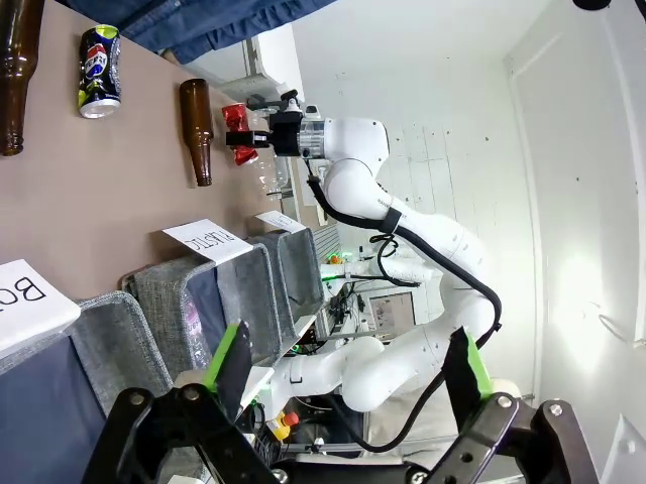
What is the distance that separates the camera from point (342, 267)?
7.167 ft

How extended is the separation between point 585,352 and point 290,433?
2620 millimetres

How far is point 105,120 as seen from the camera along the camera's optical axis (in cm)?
40.6

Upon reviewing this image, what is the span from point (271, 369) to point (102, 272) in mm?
346

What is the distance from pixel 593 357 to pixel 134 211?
313.4 centimetres

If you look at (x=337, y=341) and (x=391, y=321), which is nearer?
(x=337, y=341)

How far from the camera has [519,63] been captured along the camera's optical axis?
273.2 cm

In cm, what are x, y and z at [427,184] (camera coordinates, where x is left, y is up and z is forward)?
(-100.8, 61.2, 340.1)

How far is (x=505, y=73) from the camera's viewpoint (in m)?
3.049

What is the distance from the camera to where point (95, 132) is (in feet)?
1.268

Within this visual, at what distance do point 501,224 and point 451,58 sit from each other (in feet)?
5.594

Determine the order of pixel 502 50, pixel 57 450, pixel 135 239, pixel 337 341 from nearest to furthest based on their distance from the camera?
pixel 57 450, pixel 135 239, pixel 337 341, pixel 502 50

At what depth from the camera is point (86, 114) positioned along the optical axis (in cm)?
36.0

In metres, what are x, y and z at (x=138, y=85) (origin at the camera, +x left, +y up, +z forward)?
(0.283, 0.250, 0.476)

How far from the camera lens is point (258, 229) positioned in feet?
2.917

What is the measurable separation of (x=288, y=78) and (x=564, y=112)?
2136 millimetres

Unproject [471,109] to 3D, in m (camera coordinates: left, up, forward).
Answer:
(-1.449, 1.344, 3.191)

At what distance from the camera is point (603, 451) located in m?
1.947

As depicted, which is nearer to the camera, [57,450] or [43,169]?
[57,450]

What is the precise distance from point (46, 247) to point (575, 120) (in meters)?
2.898

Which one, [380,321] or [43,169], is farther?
[380,321]

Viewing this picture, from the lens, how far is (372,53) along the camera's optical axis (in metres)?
3.032

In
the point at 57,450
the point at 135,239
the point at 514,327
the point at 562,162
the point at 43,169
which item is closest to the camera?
the point at 57,450
